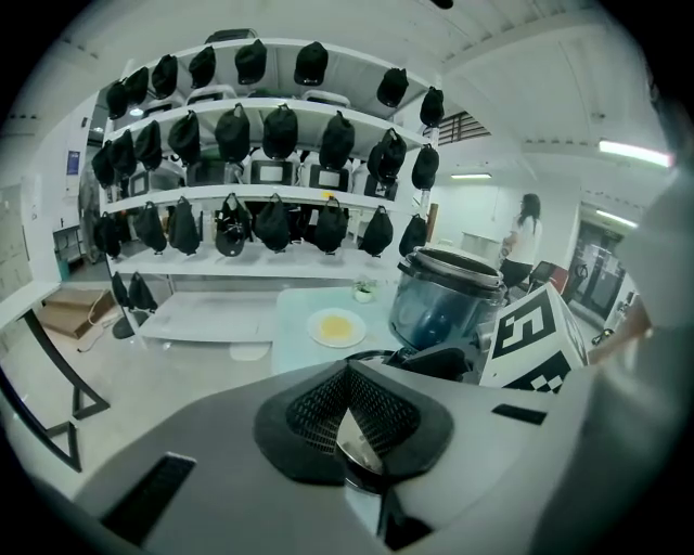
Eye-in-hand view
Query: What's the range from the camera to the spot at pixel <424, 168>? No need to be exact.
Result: about 0.73 metres
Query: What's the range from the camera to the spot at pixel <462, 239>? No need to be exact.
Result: about 3.63 metres
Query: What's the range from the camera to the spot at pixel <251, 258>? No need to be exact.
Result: about 0.88 metres
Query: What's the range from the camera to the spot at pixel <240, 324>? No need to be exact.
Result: about 1.00 metres
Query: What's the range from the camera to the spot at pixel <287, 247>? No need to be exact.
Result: about 1.17 metres
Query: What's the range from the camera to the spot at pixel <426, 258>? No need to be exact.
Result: about 0.31 metres
